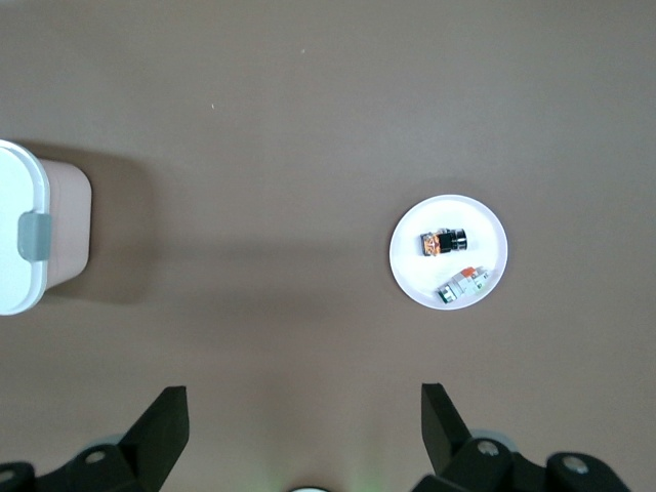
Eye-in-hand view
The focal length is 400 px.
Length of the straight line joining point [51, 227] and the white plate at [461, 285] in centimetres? 60.3
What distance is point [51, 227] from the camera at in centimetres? 54.1
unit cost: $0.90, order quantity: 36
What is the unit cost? $0.90
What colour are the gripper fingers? Black.
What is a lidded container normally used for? It is normally used for storing things and keeping them covered.
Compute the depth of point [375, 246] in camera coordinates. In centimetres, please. 65.3
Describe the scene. A round white dish holding two small objects sits on a plain grey-brown surface. A pale container with a clip on its lid is partly visible at the left edge. Two black gripper parts reach in from the bottom.
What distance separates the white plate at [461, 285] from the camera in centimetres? 62.5
